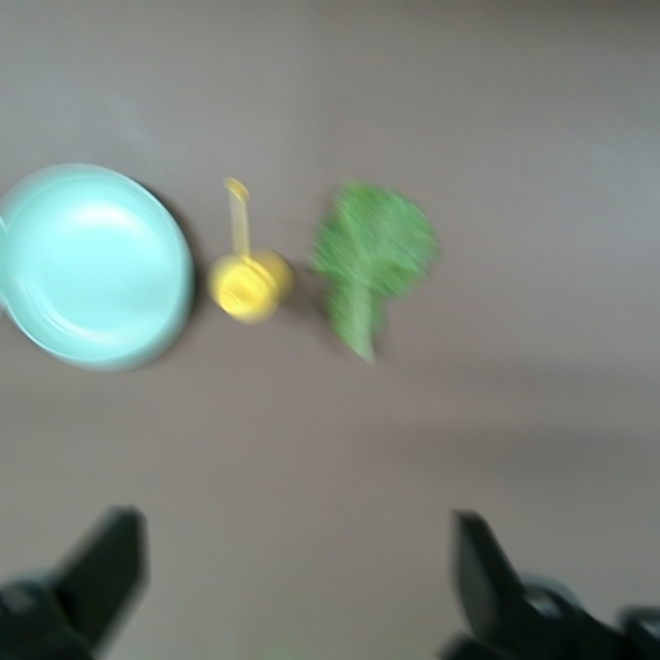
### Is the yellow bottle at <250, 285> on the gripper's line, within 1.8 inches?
no

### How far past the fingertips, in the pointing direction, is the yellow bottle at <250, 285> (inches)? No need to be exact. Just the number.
10

